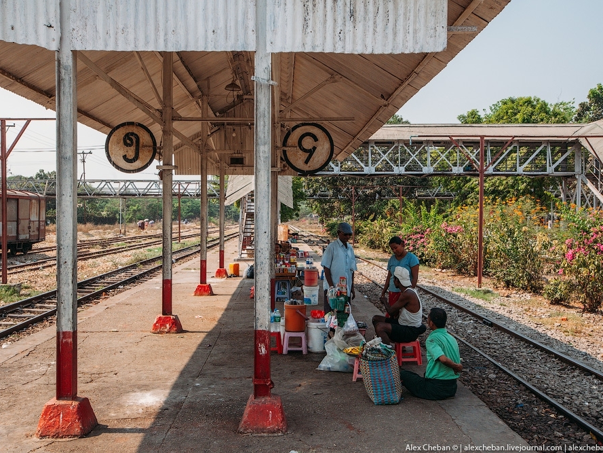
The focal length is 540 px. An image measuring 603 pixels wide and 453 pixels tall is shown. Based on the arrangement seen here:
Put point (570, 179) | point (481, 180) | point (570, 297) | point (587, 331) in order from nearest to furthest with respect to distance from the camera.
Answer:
point (587, 331) < point (570, 297) < point (481, 180) < point (570, 179)

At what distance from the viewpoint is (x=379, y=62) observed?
23.0ft

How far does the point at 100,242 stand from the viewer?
127ft

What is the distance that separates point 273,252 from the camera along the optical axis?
34.5 feet

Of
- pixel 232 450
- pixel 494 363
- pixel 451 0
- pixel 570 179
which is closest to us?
pixel 232 450

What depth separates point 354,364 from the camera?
6403 mm

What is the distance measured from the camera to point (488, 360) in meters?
7.80

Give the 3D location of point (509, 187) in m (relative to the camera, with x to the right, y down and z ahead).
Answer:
(14.68, -2.78, 38.79)

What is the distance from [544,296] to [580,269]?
5.97ft

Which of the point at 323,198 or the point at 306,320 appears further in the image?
the point at 323,198

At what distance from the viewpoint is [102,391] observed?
5776 mm

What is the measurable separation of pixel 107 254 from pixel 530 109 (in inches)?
1558

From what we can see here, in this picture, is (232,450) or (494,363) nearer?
(232,450)

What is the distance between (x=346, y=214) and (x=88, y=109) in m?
42.5

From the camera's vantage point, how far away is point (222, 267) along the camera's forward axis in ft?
53.9

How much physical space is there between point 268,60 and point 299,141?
12.3ft

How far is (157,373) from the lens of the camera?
648 cm

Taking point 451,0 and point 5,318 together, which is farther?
point 5,318

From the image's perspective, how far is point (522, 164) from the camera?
37.9 metres

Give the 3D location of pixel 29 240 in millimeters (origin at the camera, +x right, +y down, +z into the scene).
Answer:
(-13701, 717, 27048)

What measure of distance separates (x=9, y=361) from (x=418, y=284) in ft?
38.7

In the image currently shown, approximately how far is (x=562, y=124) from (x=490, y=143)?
330 inches

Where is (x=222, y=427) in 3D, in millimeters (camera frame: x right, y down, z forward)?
(-698, 1779, 4798)
